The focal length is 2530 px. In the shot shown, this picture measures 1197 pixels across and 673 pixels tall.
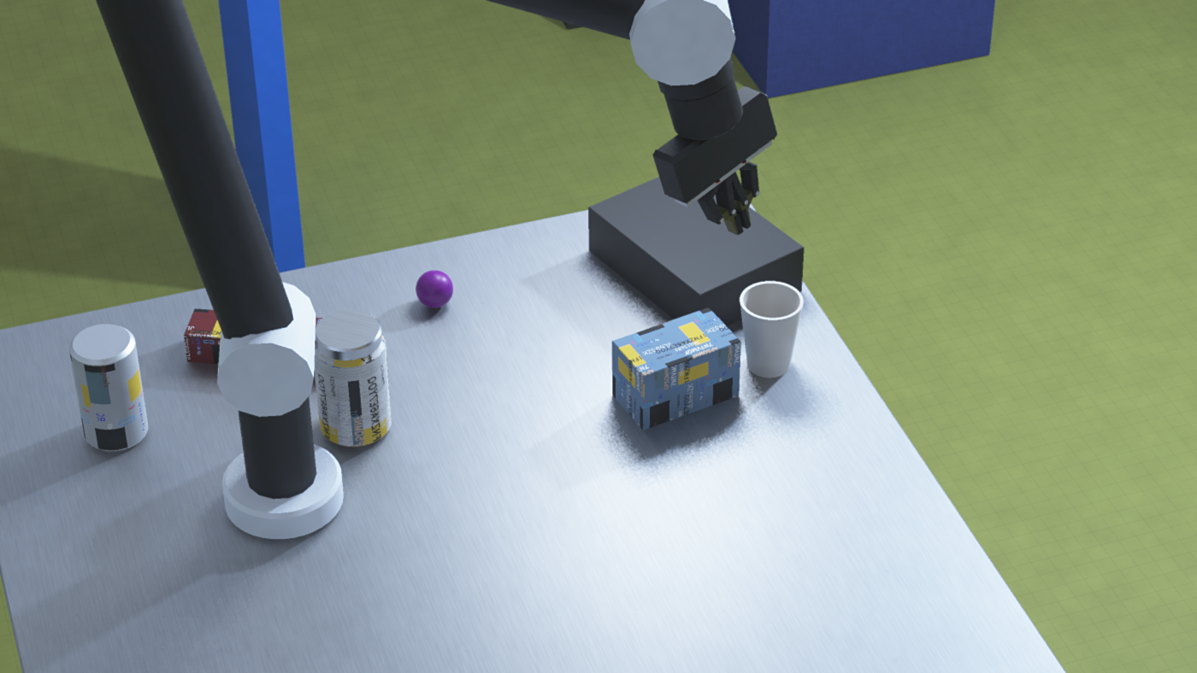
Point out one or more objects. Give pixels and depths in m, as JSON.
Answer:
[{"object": "cup", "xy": [770, 326], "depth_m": 2.644}, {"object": "box", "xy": [675, 368], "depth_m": 2.603}]

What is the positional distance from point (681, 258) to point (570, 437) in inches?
10.42

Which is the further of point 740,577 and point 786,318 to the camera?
point 786,318

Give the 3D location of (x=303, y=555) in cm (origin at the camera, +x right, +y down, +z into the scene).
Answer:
(-29.0, 21.6, 248.7)

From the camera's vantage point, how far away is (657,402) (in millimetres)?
2618

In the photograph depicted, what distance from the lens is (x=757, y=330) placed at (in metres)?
2.655

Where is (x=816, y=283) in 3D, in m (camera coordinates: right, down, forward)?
(0.366, -0.088, 4.234)

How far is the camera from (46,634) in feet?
7.886

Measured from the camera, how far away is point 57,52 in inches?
189.85

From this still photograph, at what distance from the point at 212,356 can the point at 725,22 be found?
2.630 feet

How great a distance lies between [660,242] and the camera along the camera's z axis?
9.143 ft

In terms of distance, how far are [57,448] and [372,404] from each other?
33.3cm

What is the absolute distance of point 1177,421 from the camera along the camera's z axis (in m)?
3.950

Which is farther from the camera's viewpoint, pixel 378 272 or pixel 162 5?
pixel 378 272

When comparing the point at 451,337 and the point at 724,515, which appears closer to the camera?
the point at 724,515

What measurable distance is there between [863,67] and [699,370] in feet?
7.171

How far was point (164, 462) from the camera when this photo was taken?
102.27 inches

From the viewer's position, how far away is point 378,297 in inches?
110.76
